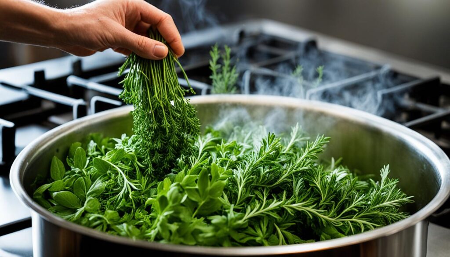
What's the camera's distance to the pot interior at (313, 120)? 93.5cm
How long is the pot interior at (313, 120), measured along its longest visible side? 41.2cm
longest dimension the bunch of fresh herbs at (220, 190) 32.6cm
